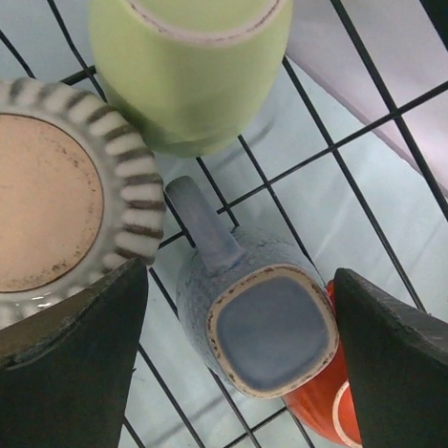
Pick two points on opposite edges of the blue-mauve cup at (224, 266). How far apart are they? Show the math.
Real size ≈ 9.5 cm
Opposite edges: (167, 185), (307, 382)
Size in pixels = √((307 − 167)² + (382 − 185)²) = 242 px
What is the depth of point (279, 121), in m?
0.26
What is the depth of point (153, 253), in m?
0.16
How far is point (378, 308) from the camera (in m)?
0.10
